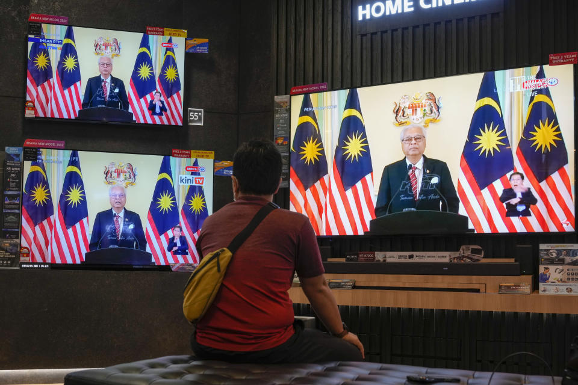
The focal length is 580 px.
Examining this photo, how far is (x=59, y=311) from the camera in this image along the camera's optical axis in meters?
4.69

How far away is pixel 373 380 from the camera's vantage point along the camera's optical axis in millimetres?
1905

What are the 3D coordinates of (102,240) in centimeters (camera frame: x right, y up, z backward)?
(-155, -40, -482)

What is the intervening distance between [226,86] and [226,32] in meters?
0.51

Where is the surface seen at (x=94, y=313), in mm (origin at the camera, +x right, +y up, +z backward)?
(-1593, -990, -4762)

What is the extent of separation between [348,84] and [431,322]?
80.7 inches

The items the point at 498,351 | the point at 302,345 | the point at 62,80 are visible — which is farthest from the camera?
the point at 62,80

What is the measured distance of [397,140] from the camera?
452 cm

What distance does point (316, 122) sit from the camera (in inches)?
191

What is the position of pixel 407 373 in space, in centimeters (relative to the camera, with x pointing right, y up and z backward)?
(42, -65, -208)

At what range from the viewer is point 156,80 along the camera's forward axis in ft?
16.6

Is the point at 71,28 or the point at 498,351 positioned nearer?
the point at 498,351

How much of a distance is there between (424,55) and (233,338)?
326 cm

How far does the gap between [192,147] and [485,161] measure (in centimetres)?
252

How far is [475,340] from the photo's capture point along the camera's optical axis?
13.5 feet

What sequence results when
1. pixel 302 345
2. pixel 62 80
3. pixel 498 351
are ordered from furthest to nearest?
pixel 62 80 > pixel 498 351 > pixel 302 345

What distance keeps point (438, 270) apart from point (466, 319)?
48cm

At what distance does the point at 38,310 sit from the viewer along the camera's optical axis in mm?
4656

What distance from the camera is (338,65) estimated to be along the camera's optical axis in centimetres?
496

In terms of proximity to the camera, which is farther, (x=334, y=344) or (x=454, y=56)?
(x=454, y=56)

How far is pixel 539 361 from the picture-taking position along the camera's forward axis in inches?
152

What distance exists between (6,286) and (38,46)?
199cm

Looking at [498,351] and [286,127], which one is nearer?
[498,351]
